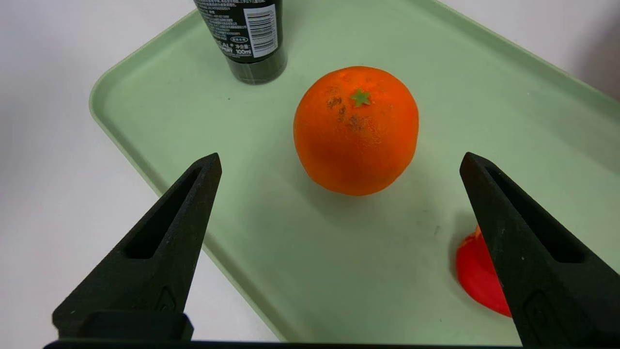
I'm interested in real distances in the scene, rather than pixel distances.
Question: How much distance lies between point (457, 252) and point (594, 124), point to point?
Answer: 5.7 inches

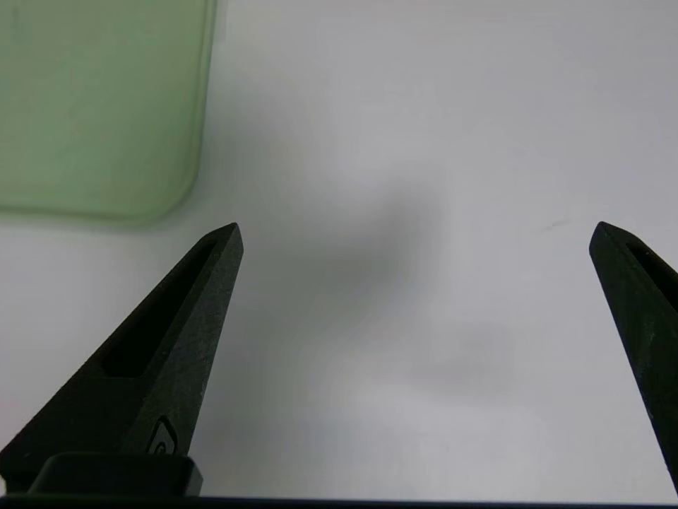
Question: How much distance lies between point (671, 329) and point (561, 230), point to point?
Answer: 7.5 inches

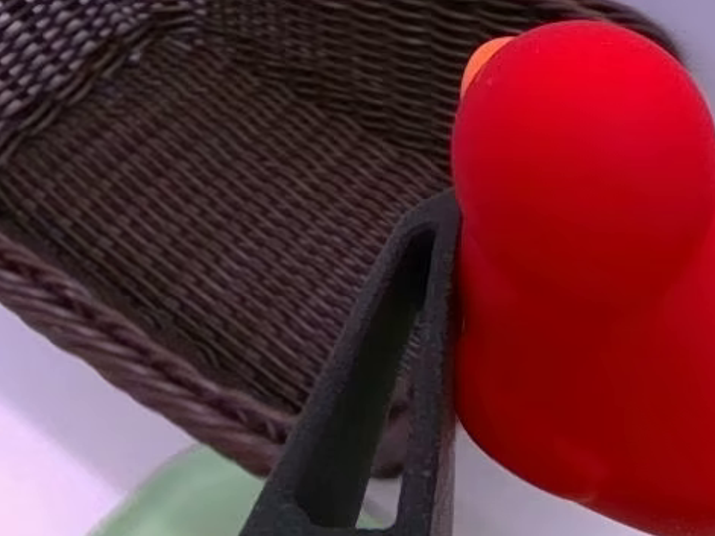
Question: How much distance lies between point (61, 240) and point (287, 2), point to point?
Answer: 5.3 inches

